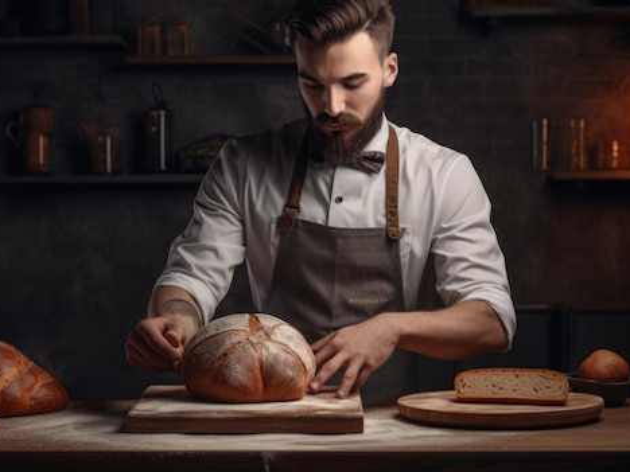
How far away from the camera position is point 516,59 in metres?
4.45

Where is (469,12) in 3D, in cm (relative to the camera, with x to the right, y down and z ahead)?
(62, -90, 432)

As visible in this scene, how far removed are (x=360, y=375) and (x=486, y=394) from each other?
233 mm

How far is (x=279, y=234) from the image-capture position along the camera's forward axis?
2516mm

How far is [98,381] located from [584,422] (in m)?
3.06

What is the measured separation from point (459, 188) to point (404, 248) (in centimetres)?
19

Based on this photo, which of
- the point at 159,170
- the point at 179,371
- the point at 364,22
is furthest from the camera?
the point at 159,170

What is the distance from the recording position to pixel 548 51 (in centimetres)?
445

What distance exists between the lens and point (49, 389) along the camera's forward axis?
6.07 feet

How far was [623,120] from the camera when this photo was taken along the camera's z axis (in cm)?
445

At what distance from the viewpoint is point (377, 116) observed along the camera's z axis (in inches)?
97.7

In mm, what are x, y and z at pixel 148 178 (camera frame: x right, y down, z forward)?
(-666, -232, 4271)

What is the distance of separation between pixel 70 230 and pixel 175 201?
1.51 ft

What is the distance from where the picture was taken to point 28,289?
4481 millimetres

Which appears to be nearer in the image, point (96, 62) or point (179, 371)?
point (179, 371)

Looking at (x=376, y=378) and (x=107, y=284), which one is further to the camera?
(x=107, y=284)

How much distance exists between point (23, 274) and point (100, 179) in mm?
573

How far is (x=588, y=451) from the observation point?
1513 millimetres

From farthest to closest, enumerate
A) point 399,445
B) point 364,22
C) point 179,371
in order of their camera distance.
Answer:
point 364,22
point 179,371
point 399,445

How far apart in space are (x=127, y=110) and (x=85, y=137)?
21 cm

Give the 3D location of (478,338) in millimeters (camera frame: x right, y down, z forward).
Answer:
(329, 206, 2165)

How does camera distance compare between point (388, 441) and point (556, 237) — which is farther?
point (556, 237)

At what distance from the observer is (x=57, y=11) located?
428 cm
